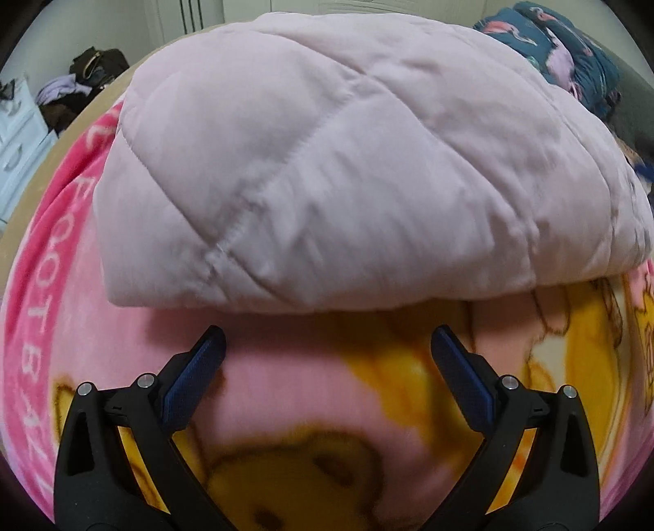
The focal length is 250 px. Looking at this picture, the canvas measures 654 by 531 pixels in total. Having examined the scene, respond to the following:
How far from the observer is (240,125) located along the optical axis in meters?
0.07

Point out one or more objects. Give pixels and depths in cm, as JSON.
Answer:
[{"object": "quilted comforter", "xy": [327, 163], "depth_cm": 6.9}, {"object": "fleece blanket", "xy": [286, 388], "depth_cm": 10.0}]

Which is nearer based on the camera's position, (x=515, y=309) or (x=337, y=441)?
(x=337, y=441)

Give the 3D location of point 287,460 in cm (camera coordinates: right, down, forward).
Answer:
(-1.7, 9.0, 8.5)

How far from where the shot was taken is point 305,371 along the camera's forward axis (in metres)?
0.10

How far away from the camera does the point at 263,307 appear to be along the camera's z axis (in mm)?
86

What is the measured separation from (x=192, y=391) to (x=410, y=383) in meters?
0.09

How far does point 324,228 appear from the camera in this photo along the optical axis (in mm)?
71

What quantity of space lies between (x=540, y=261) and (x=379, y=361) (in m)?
0.09

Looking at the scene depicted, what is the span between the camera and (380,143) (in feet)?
0.22

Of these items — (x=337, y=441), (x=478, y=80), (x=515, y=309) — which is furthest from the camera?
(x=515, y=309)

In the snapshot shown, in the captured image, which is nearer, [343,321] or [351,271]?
[351,271]

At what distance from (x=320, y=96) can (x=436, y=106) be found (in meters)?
0.04

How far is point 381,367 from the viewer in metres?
0.11

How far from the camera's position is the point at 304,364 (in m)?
0.11

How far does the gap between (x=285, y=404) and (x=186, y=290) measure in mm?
64

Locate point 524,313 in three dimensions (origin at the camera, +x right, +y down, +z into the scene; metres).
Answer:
(0.122, 0.033, 0.117)

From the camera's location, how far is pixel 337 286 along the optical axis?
80mm
